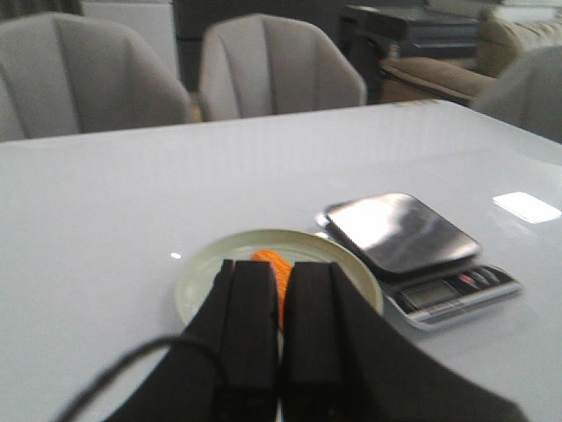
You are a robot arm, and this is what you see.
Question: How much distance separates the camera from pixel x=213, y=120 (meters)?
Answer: approx. 1.132 meters

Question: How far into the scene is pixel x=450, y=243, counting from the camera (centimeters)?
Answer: approx. 48.7 centimeters

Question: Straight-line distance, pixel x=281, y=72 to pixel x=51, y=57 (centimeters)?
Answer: approx. 59.9 centimeters

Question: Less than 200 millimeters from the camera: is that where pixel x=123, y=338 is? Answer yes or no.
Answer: no

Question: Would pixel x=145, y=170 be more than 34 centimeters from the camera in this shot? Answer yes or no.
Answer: yes

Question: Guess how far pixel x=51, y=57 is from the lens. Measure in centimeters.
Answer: approx. 103.3 centimeters

